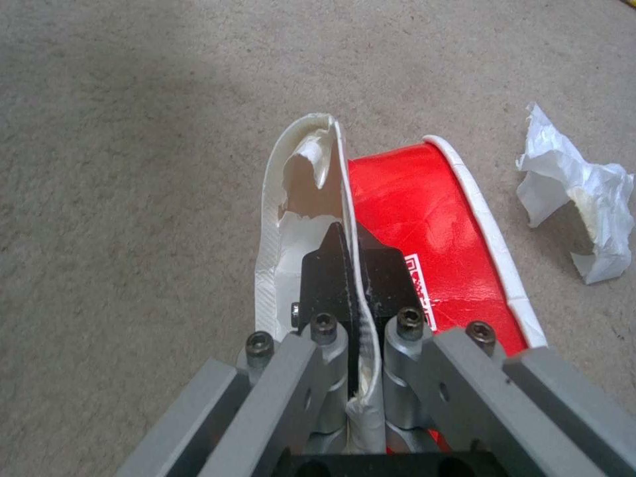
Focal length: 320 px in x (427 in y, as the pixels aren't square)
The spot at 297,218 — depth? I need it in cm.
The spot at 297,218 sits about 17.9 centimetres away.
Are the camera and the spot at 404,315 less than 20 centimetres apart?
Yes
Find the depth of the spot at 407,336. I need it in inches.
Maybe 3.6 inches.
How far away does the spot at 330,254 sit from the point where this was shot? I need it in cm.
12.4 centimetres from the camera.
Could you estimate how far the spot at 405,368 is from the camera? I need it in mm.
Close to 91 millimetres.
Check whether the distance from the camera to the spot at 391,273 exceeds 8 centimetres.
Yes
